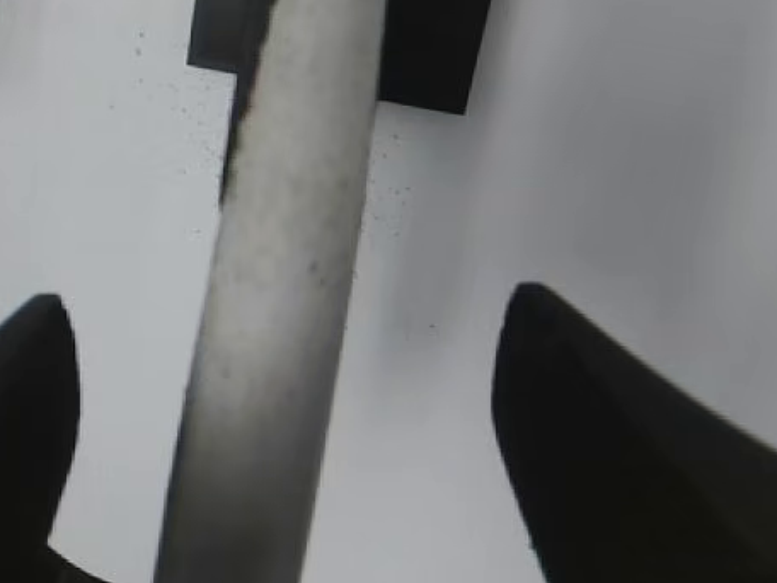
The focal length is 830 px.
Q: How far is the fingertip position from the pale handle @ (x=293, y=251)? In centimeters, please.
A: 3.1 centimeters
